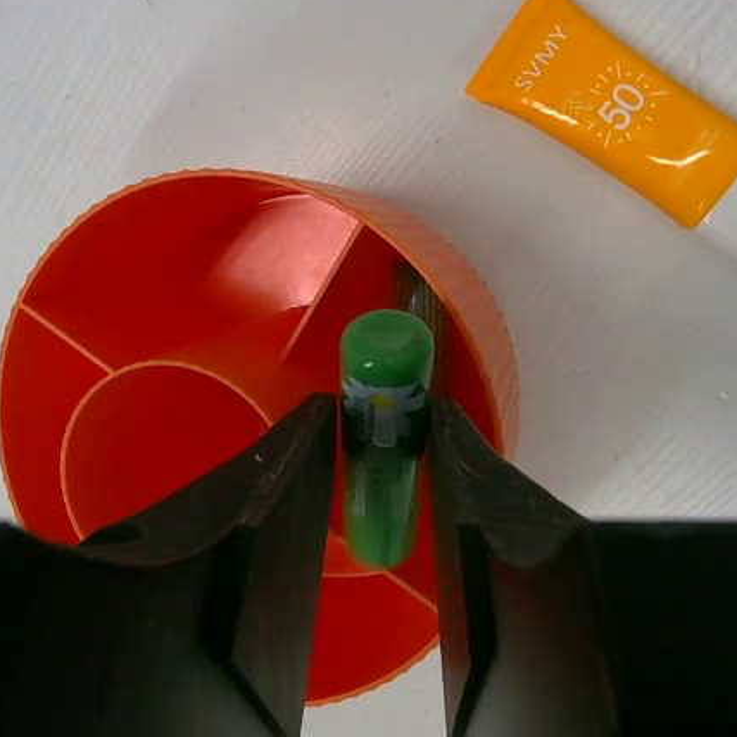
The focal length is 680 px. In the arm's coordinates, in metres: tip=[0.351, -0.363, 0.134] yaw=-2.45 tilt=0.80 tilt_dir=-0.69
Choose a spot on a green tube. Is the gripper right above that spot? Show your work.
Green tube: at (385, 344)
Spot straight below the gripper: (379, 409)
Gap right in the image ~ 0.006 m
Gap up in the image ~ 0.017 m
Image right, in the arm's axes = (cos(yaw), sin(yaw)) = (cos(-2.45), sin(-2.45)) = (-0.770, -0.638)
Image up, in the arm's axes = (-sin(yaw), cos(yaw)) = (0.638, -0.770)
Move = gap right * image right + gap up * image up = 0.006 * (-0.770, -0.638) + 0.017 * (0.638, -0.770) = (0.006, -0.017) m
Goal = tip + move = (0.351, -0.363) + (0.006, -0.017) = (0.357, -0.380) m
Length of the move = sqrt(0.006**2 + (-0.017)**2) = 0.018 m
Lined up (within 0.02 m)? 0.018 < 0.02, so yes
